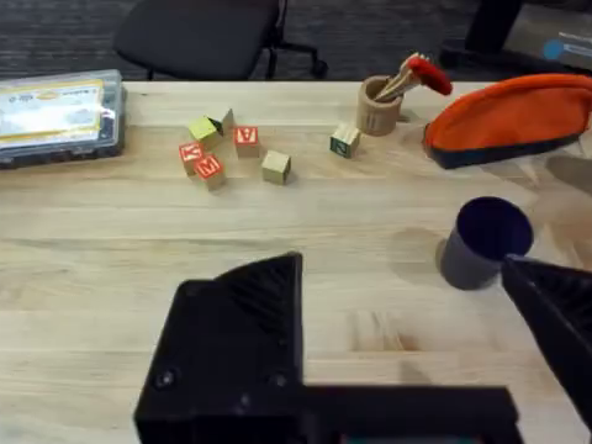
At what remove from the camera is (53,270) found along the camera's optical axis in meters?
0.545

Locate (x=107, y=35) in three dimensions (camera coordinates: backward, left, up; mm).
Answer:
(-2036, 841, 837)

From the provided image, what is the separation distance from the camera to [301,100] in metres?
0.673

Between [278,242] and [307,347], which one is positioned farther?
[278,242]

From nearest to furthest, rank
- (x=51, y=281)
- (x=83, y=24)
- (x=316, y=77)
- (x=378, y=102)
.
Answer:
(x=51, y=281) < (x=378, y=102) < (x=316, y=77) < (x=83, y=24)

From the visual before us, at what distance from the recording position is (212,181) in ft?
1.915

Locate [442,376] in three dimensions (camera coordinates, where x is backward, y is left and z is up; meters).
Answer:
(-0.477, -0.157, -0.166)

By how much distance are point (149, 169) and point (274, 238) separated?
0.665 feet

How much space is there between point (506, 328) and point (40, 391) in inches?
20.11

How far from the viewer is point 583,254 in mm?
543

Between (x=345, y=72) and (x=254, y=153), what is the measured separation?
1.425 m

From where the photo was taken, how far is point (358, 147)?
628mm

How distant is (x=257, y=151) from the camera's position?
0.611 meters

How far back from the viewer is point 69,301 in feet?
1.724

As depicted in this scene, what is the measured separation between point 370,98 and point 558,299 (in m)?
0.507

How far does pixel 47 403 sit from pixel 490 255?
0.507 meters

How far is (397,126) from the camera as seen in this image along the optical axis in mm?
647

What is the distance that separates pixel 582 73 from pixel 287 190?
6.015ft

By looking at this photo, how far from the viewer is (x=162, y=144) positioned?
0.636m

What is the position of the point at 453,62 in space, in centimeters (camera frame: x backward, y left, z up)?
(-190.5, -66.9, 67.9)

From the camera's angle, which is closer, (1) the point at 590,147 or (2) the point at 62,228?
(2) the point at 62,228

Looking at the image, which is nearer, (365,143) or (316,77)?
(365,143)

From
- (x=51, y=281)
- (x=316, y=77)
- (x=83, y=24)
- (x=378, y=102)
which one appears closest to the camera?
(x=51, y=281)
